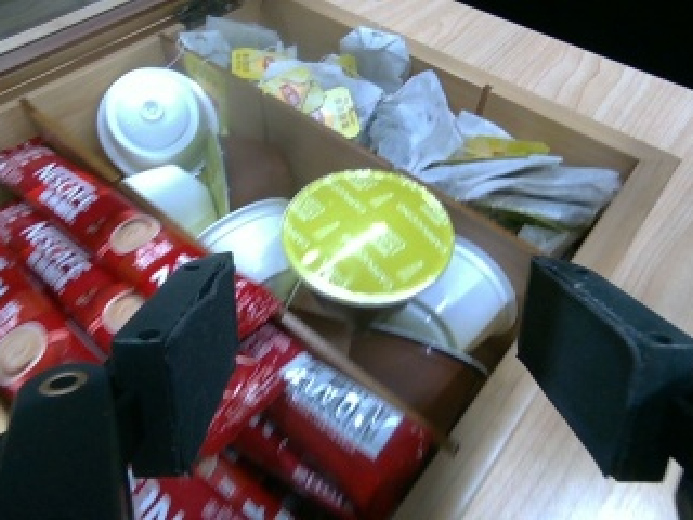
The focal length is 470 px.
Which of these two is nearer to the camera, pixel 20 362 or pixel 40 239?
pixel 20 362

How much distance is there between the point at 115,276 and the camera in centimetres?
13.7

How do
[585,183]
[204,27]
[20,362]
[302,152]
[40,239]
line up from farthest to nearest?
1. [204,27]
2. [302,152]
3. [585,183]
4. [40,239]
5. [20,362]

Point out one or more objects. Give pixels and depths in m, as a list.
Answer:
- yellow-topped capsule (369, 235): 0.141 m
- red coffee sticks (48, 250): 0.150 m

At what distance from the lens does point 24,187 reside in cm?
16.5

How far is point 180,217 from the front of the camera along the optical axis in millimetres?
181

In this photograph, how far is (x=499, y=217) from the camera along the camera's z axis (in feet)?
0.558

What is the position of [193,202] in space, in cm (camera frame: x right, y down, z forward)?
(-6.2, -2.3, 18.9)

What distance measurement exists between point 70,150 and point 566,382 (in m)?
0.183

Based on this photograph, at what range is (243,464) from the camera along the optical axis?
0.427 ft

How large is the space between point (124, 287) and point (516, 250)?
125 millimetres

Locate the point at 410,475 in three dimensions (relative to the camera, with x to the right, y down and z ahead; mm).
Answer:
(15, 52, 113)

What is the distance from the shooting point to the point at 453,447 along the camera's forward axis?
115 millimetres

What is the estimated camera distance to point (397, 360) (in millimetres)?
148

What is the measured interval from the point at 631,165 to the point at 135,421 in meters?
0.192

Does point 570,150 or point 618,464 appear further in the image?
point 570,150

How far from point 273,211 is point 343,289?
6.2cm

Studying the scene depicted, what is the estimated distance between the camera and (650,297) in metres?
0.235
